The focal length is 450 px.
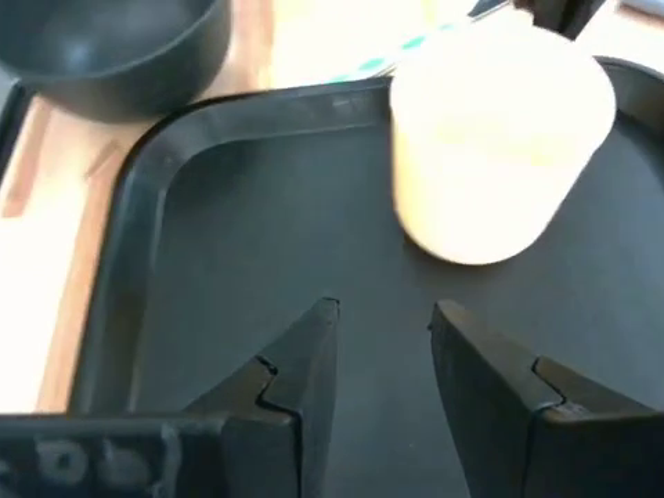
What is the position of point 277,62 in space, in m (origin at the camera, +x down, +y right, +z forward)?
(-0.141, -0.041, 0.342)

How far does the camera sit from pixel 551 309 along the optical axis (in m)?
0.231

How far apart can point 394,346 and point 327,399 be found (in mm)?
156

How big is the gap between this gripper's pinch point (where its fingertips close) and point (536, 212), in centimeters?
12.3

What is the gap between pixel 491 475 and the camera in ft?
0.243

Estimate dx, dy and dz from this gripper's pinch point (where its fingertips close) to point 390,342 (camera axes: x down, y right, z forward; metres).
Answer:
(0.031, 0.015, 0.126)

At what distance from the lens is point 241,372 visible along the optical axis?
0.070 metres

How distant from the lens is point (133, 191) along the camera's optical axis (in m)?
0.278

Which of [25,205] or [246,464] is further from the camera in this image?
[25,205]

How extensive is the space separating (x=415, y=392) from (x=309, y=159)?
0.523 feet

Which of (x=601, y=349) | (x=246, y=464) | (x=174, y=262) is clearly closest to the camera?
(x=246, y=464)

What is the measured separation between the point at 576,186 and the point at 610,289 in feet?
0.220

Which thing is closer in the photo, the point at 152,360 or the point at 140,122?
the point at 152,360

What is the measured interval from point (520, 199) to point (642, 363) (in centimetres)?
10.9

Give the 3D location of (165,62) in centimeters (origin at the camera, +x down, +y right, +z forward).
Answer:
(-10.5, -9.4, 25.8)

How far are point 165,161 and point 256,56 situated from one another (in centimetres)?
11.5

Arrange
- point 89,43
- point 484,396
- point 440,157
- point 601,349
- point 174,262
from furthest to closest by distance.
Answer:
point 89,43 > point 174,262 > point 601,349 > point 440,157 > point 484,396

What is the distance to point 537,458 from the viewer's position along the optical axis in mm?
60

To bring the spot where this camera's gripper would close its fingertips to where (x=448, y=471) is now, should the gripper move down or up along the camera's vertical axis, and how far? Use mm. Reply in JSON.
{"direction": "down", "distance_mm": 83}

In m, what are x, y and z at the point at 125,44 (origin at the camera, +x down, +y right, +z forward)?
(-0.162, -0.163, 0.361)

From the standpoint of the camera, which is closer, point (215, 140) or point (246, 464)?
point (246, 464)

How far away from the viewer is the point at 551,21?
0.218 m

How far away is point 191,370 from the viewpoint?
0.796 feet

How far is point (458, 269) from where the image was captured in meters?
0.248

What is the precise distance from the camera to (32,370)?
0.823 feet

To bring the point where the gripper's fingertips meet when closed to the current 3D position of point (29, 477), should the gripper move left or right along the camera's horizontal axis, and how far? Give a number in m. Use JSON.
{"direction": "left", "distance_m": 0.039}

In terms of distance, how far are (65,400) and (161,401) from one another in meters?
0.049
